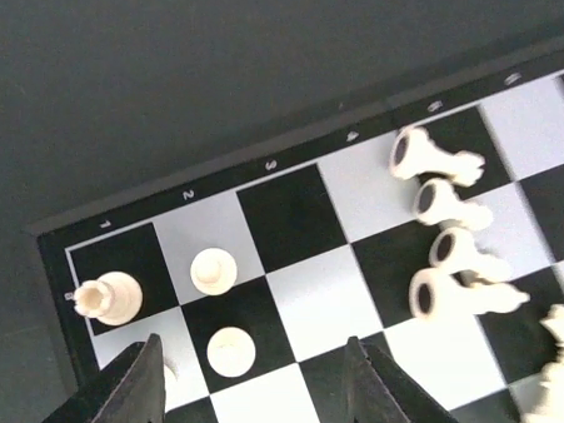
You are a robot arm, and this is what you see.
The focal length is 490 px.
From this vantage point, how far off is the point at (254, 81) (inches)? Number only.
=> 7.8
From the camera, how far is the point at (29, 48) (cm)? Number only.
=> 19.8
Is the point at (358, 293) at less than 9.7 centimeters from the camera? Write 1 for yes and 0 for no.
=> 0
